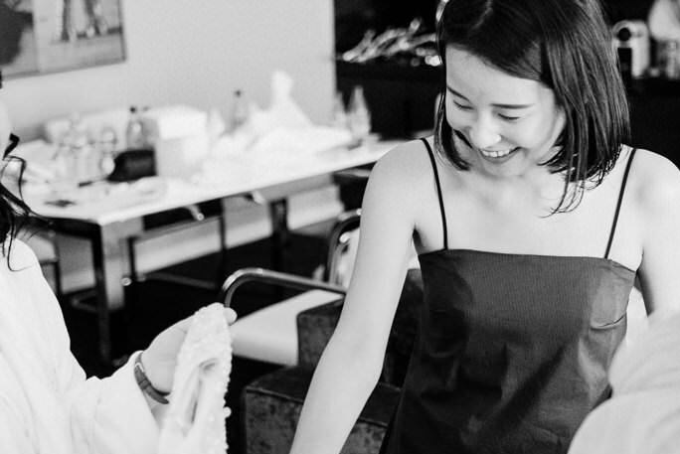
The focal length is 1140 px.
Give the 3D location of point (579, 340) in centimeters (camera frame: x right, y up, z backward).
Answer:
(38, -18, -179)

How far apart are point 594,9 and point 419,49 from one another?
576 centimetres

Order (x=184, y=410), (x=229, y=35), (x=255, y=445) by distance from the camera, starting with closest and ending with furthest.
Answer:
(x=184, y=410) → (x=255, y=445) → (x=229, y=35)

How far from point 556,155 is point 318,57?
5967 mm

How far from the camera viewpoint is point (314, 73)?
762 cm

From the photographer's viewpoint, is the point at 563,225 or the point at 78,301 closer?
the point at 563,225

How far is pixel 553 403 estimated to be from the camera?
179 cm

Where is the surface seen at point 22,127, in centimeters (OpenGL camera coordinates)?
(-168, 53, -601)

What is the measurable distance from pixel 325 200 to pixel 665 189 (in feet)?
19.5

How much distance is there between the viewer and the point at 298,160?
5561mm

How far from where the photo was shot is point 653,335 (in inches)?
38.1

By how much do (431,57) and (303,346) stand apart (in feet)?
13.8

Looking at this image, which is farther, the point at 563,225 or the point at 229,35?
the point at 229,35

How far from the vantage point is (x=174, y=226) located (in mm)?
6327

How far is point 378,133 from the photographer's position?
7540 mm

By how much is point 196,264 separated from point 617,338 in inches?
203

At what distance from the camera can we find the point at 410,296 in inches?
115

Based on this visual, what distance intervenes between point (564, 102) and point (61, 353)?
851mm

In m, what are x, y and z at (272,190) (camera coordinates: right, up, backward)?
(-0.36, 0.20, -6.17)

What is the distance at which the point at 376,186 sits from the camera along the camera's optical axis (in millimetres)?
1849

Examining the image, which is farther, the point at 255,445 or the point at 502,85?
the point at 255,445

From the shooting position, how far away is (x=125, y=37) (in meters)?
6.42

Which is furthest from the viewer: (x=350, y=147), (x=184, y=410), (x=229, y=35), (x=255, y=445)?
(x=229, y=35)
